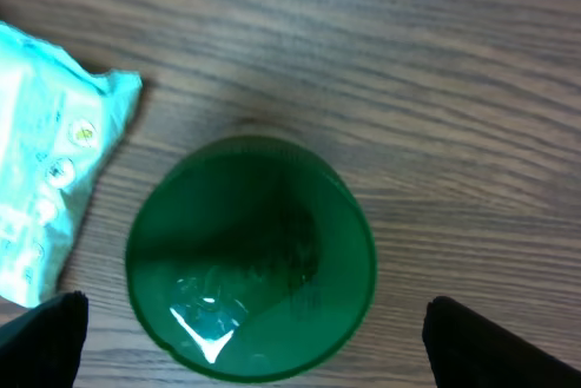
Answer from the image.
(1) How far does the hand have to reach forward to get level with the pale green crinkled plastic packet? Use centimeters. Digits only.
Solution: 7.1
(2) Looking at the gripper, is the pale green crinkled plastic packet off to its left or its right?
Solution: left
